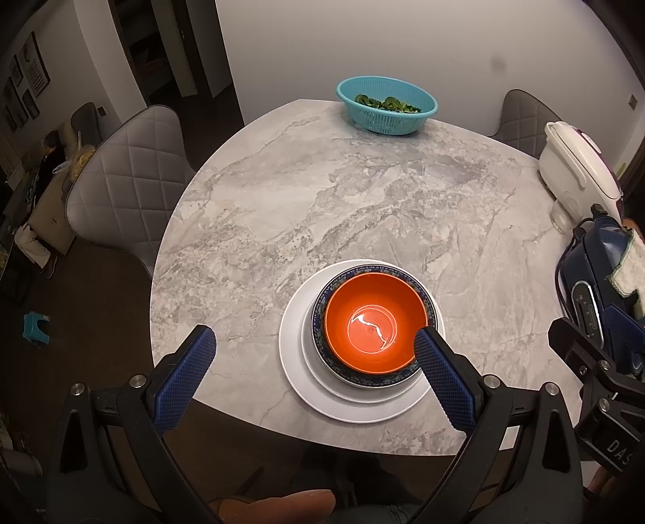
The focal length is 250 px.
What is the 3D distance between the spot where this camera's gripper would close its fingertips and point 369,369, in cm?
13.7

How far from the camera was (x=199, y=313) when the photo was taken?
13.78 inches

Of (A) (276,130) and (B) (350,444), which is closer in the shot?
(B) (350,444)

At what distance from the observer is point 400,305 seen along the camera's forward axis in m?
0.278

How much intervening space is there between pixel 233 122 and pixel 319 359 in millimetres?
2274

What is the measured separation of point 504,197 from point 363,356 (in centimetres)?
49.7

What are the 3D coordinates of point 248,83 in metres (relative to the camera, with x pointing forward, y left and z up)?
(0.988, 0.337, 0.876)

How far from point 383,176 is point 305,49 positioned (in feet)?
2.703

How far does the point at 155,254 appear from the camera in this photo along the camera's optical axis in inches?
25.04

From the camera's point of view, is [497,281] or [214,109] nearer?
[497,281]

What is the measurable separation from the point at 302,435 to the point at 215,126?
2.382 meters

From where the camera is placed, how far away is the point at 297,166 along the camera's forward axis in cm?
49.4

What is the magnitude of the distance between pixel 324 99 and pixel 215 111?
1714mm

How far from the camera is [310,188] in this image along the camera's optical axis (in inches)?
18.11

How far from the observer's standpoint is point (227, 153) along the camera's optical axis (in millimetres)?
534

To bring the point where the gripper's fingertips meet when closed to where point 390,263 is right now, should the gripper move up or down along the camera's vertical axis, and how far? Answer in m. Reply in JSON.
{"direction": "up", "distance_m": 0.027}

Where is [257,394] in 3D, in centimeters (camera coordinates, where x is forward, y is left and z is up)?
(29.2, 7.7, -18.3)

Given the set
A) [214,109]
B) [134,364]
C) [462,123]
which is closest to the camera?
[462,123]

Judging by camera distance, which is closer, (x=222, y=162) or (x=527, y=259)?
(x=527, y=259)

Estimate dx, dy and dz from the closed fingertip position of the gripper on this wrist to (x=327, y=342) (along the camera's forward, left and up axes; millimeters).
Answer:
(122, -13, -55)

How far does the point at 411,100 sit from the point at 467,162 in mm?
244

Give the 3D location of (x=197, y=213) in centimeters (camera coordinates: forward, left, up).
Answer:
(44.7, 23.2, 8.8)

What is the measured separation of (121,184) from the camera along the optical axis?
50.6 cm

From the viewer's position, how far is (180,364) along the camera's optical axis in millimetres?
78

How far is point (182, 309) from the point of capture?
1.160 feet

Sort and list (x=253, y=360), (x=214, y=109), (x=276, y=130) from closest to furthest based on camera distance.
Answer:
(x=253, y=360) < (x=276, y=130) < (x=214, y=109)

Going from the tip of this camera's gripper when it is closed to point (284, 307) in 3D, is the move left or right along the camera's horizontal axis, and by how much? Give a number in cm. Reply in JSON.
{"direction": "left", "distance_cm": 4.4}
